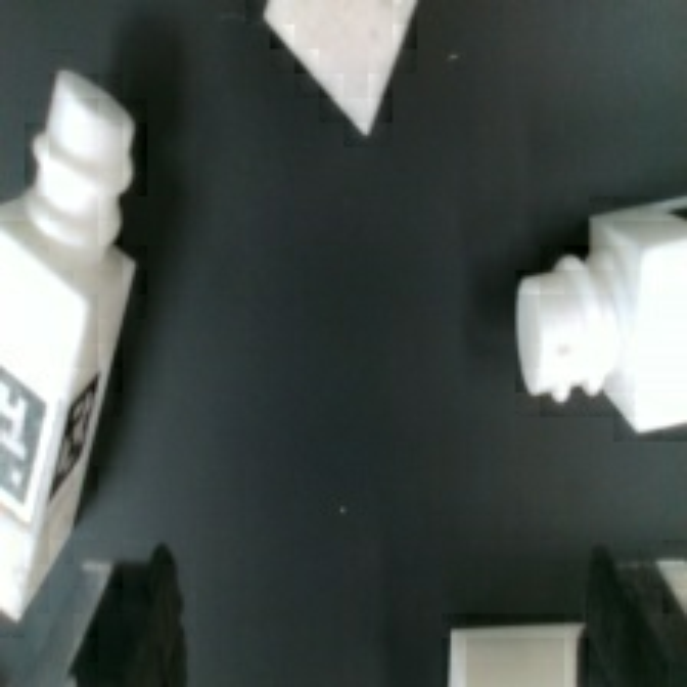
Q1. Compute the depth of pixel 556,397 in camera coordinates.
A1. around 14.6 cm

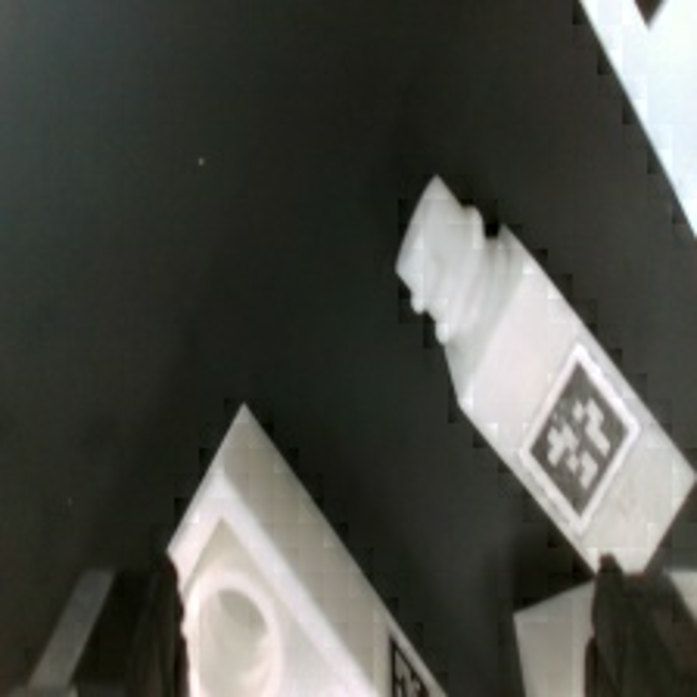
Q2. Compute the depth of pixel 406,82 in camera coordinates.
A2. around 15.5 cm

